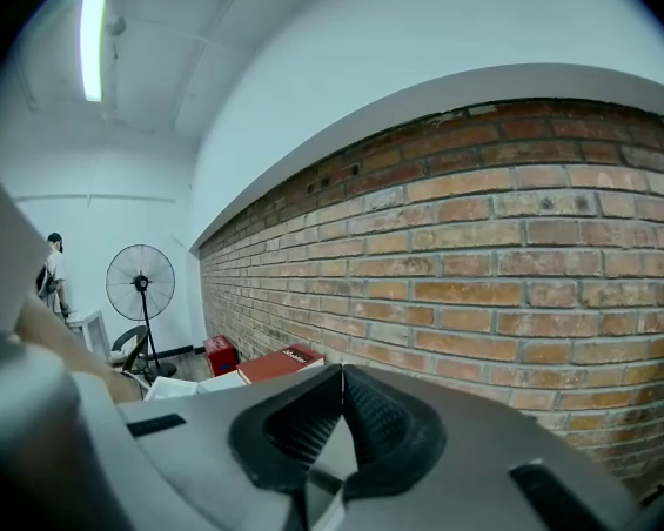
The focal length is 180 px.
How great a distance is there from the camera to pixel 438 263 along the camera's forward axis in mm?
339

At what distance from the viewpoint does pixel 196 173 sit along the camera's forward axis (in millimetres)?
1748

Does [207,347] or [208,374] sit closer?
[207,347]

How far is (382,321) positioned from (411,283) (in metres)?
0.125

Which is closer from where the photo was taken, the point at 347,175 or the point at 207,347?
the point at 347,175

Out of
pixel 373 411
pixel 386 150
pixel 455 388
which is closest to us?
pixel 373 411

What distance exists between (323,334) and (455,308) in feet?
1.327

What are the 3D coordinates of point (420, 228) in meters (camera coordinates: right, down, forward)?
(0.196, -0.085, 0.366)

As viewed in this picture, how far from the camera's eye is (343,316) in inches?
20.11

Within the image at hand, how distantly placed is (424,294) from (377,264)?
0.136 m

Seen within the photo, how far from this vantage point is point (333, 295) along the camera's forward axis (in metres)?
0.538

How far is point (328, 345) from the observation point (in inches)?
21.72

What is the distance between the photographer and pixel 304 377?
0.091 m

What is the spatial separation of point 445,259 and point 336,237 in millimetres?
308

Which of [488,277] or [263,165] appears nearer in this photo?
[488,277]

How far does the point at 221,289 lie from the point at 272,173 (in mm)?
1147

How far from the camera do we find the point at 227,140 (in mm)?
927

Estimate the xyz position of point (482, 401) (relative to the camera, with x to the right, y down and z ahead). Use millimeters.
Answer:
(65, 60, 50)

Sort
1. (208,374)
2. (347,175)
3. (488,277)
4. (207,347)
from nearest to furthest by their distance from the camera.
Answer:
(488,277), (347,175), (207,347), (208,374)

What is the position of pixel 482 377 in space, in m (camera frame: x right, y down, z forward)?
(0.314, 0.238, 0.260)

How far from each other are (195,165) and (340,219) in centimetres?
264.1

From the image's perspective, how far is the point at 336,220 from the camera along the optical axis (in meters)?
0.528

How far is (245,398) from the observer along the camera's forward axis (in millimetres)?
64
